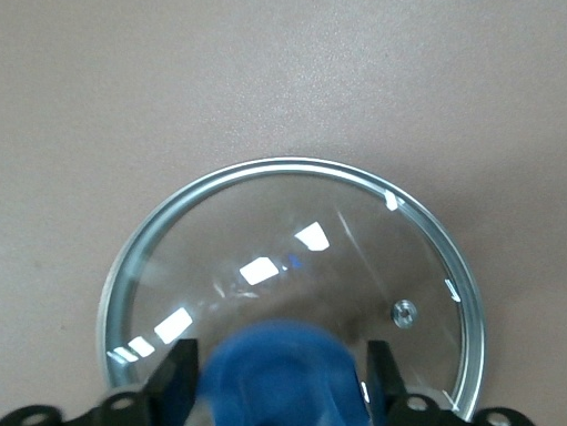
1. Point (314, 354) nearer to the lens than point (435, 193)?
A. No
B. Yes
B.
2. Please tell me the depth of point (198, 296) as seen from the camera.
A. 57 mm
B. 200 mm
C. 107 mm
B.
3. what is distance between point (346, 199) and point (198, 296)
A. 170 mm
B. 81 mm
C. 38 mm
B.
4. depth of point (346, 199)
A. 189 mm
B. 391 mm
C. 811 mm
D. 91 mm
A.
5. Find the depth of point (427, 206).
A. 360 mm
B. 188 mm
B.
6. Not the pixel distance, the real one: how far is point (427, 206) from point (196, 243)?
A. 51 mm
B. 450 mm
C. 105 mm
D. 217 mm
C.
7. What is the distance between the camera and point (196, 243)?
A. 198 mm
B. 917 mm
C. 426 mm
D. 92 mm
A.
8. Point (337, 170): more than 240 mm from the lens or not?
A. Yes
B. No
B.
